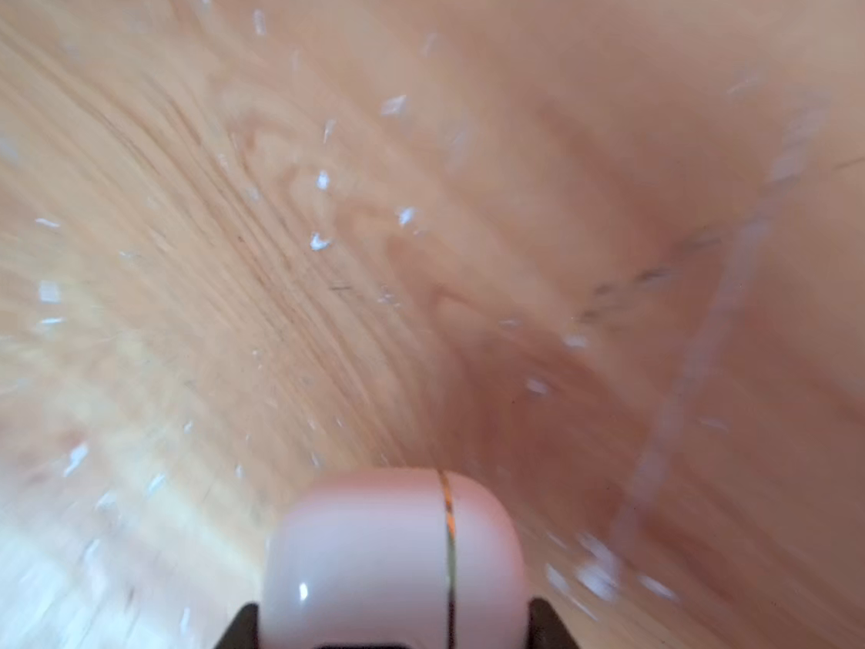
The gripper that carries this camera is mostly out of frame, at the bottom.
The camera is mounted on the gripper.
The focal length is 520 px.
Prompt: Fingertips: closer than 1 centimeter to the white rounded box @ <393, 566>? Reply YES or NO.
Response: NO

